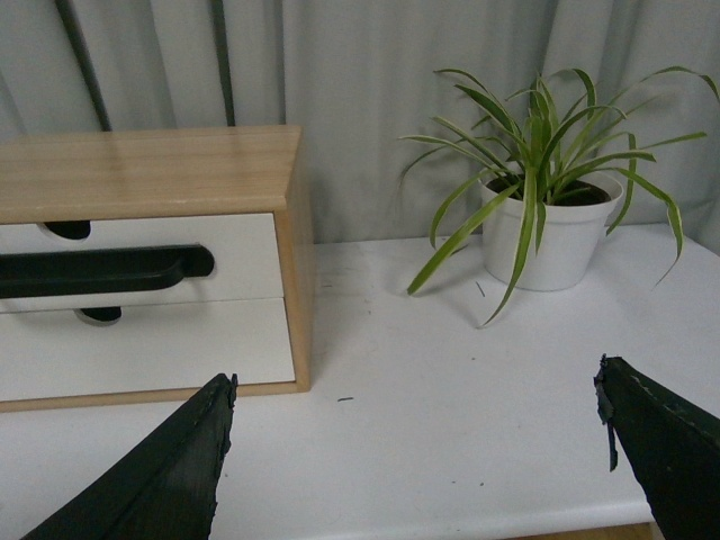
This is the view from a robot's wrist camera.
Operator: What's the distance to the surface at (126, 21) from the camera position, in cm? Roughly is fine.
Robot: 52 centimetres.
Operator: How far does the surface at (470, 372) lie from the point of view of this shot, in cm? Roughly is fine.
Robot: 47 centimetres.
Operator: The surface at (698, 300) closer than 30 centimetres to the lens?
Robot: No.
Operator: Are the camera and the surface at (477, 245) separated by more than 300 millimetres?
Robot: Yes.
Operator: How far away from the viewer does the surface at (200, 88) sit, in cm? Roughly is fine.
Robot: 56 centimetres.
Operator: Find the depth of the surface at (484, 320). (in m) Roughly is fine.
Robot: 0.55 metres.
